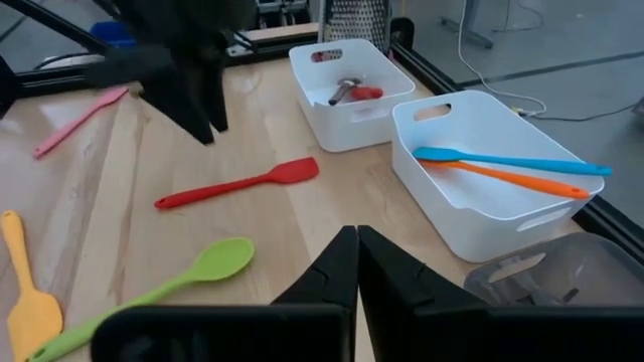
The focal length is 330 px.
Q: Measure the straight-line distance from the surface at (608, 53) to the surface at (50, 162). Use millimeters.
A: 3507
Q: Let me check the distance from the surface at (139, 24) to the surface at (72, 183). Use millimeters.
A: 275
Q: The surface at (329, 236) or the surface at (72, 183), farther from camera?
A: surface at (72, 183)
